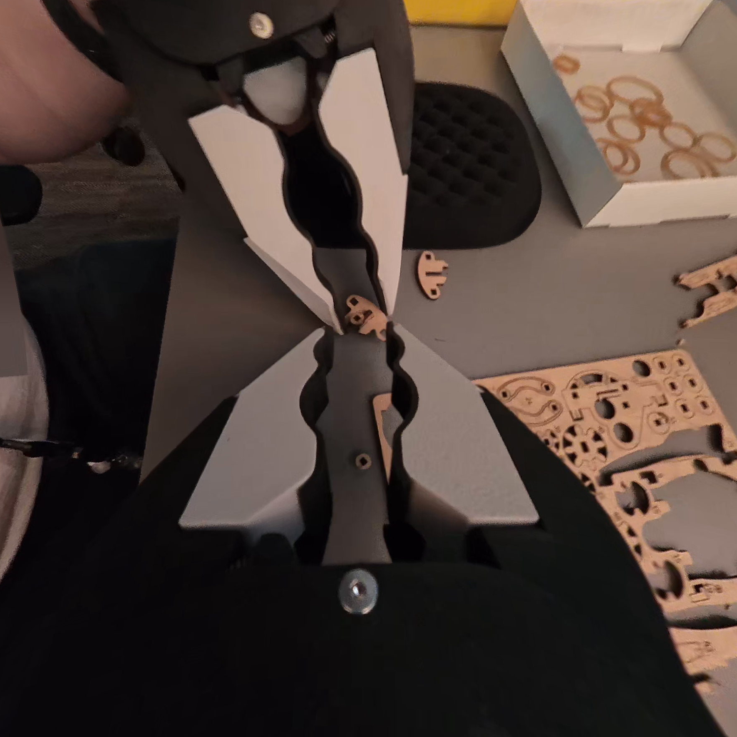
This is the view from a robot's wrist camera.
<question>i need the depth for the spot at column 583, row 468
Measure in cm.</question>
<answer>The depth of the spot at column 583, row 468 is 16.3 centimetres.</answer>
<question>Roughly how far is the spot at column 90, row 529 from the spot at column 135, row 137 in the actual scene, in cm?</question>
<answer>The distance separating the spot at column 90, row 529 and the spot at column 135, row 137 is roughly 131.1 centimetres.</answer>
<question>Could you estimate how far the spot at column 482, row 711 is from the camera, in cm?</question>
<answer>Relative to the camera, the spot at column 482, row 711 sits at a depth of 4.1 centimetres.</answer>
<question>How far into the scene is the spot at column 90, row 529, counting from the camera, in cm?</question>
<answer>The spot at column 90, row 529 lies at roughly 25.1 centimetres from the camera.</answer>
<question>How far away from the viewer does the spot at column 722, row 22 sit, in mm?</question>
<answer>The range from the camera to the spot at column 722, row 22 is 258 millimetres.</answer>
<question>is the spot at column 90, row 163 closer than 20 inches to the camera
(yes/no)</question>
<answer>No.</answer>
